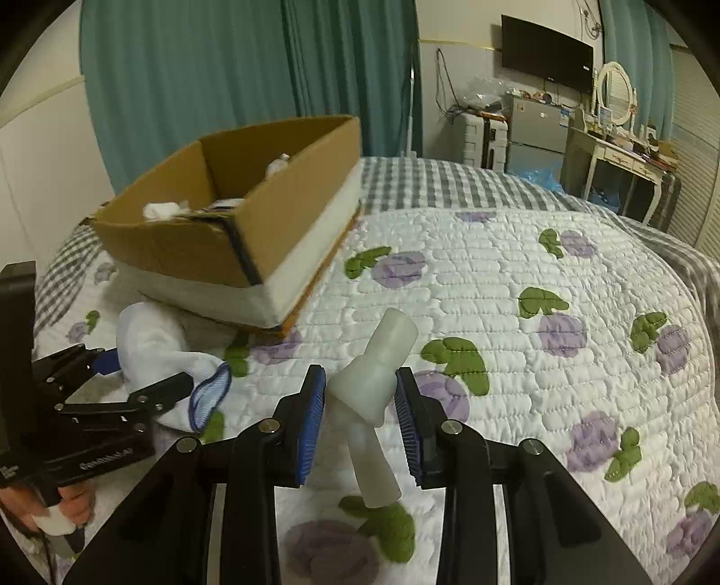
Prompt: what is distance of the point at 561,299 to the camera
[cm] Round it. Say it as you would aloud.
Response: eighteen centimetres

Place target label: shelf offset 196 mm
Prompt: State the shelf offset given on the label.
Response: 196 mm

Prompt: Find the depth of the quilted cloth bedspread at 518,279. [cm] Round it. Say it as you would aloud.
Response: twenty centimetres

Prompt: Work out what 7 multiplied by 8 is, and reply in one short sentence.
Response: Seven multiplied by eight is 56.

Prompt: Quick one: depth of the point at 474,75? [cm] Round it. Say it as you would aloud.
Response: one hundred twenty-seven centimetres

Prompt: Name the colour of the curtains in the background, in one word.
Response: teal

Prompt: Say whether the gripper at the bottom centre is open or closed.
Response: partly open

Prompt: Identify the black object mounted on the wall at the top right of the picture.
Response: a flat-screen television

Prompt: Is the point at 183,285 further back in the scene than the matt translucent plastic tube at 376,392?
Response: yes

